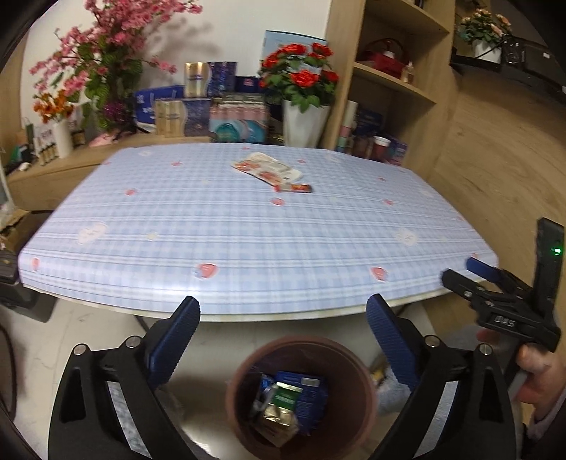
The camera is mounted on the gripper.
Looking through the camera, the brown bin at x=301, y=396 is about 391 millimetres away.
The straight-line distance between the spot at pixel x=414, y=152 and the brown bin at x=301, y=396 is 1013 millimetres.
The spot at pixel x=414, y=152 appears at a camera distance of 801 millimetres.
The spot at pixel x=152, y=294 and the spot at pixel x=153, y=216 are 159 millimetres apart.
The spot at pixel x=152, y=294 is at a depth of 238 millimetres.
